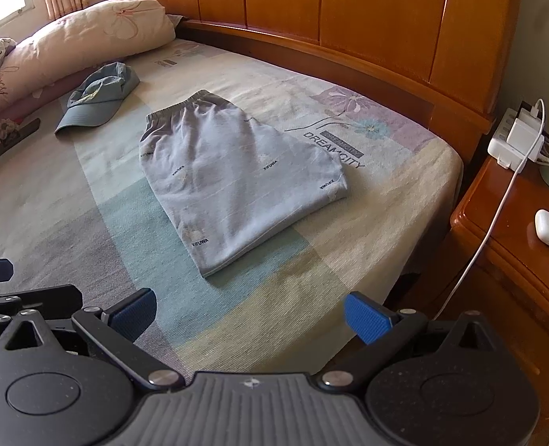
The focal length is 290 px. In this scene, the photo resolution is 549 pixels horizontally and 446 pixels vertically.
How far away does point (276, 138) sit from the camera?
393 millimetres

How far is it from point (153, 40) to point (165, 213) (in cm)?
73.2

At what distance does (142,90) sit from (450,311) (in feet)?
2.49

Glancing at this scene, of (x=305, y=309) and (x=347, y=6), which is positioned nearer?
(x=305, y=309)

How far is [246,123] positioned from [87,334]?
15.74 inches

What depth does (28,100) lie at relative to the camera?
0.59 meters

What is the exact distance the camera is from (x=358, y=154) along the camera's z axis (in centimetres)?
39.2

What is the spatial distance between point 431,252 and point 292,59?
50.1 centimetres

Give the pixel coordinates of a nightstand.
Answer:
(519, 261)

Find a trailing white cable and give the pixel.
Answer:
(501,204)

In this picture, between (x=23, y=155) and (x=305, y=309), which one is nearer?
(x=305, y=309)

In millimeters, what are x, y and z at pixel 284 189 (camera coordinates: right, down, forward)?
(12, -39, 339)

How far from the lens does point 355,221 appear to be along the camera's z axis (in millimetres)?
323

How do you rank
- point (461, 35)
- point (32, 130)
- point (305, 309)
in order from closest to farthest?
point (305, 309)
point (461, 35)
point (32, 130)

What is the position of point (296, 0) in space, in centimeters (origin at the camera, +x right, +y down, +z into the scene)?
(5.7, -48.5, 50.9)

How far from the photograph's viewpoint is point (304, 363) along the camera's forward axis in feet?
0.87

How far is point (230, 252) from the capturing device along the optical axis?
293mm

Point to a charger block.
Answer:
(517, 138)

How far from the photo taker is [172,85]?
1.936 feet

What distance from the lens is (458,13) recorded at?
292 mm
